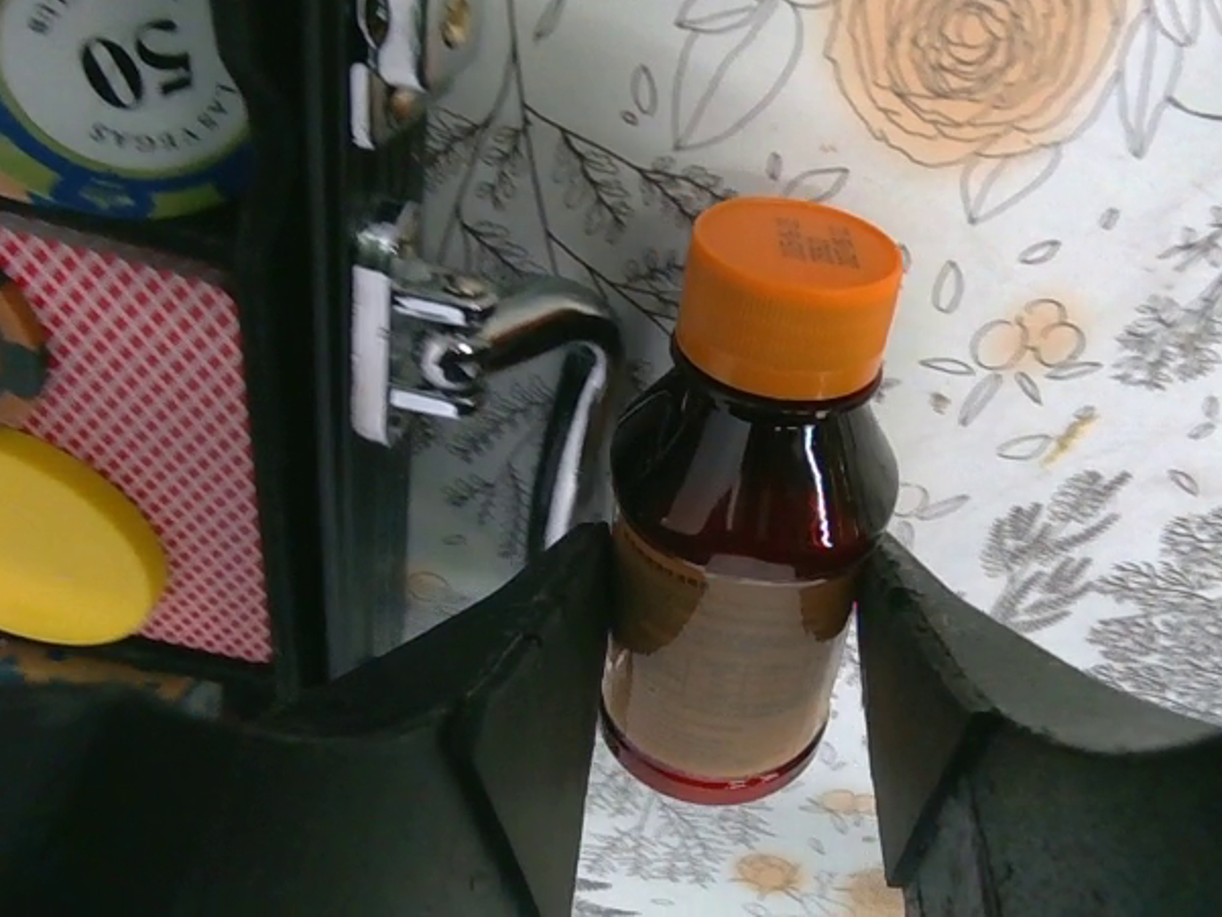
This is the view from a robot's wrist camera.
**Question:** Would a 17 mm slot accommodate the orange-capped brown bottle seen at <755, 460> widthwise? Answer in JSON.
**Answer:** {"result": false}

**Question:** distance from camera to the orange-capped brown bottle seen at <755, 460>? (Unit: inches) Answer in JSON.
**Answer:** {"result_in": 4.6}

